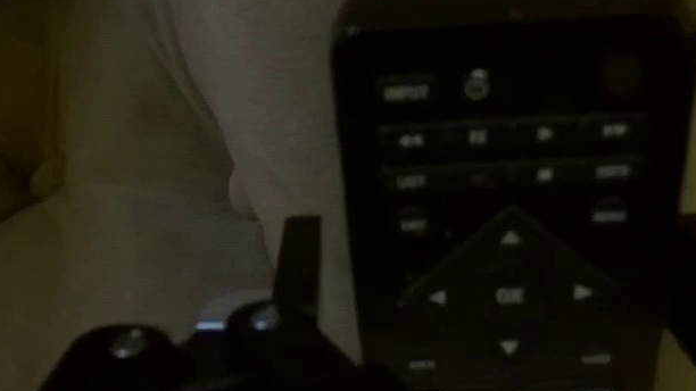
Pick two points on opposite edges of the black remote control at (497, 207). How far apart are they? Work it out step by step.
Real size ≈ 5.8 cm
Endpoints: (347, 211), (678, 203)
Size in the image = √((678 - 347)² + (211 - 203)²) = 331 px
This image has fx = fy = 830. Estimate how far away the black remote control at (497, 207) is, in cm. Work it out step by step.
Depth = focal length × real size / size in the image = 830 × 5.8 / 331 = 14.5 cm
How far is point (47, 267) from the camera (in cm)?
28.6
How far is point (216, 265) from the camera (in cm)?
24.4
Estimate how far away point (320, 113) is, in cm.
16.6
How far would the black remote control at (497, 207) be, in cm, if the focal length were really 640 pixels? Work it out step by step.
Depth = focal length × real size / size in the image = 640 × 5.8 / 331 = 11.2 cm
